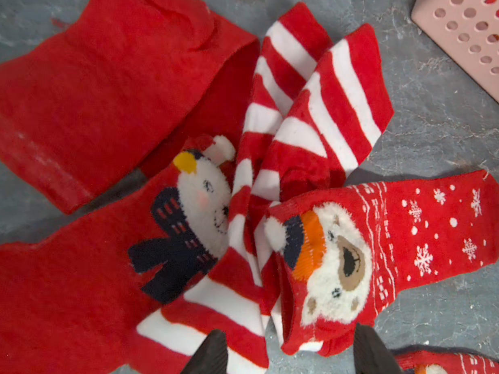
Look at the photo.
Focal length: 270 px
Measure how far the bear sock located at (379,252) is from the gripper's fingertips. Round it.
~12cm

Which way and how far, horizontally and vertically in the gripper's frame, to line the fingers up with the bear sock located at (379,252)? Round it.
7cm right; 3cm down

